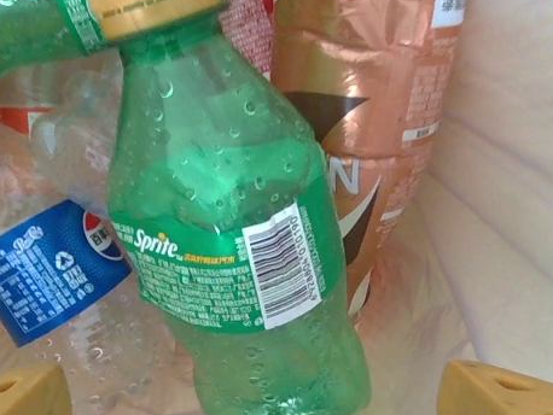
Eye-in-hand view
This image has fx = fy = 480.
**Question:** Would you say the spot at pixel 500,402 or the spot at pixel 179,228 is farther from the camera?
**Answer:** the spot at pixel 179,228

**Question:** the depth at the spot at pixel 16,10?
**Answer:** 0.146 meters

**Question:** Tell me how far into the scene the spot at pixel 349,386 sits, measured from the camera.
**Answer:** 0.172 meters

